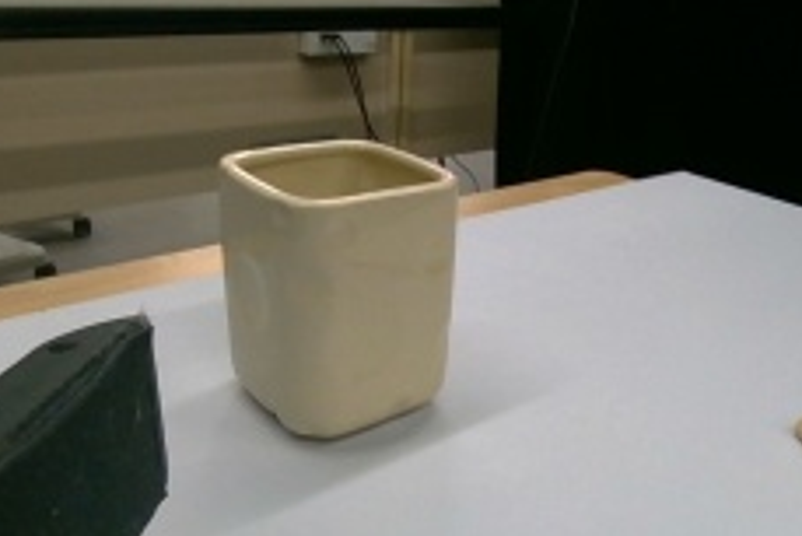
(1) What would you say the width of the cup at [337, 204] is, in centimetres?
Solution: 9.5 cm
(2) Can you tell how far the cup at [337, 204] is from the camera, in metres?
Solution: 0.276 m
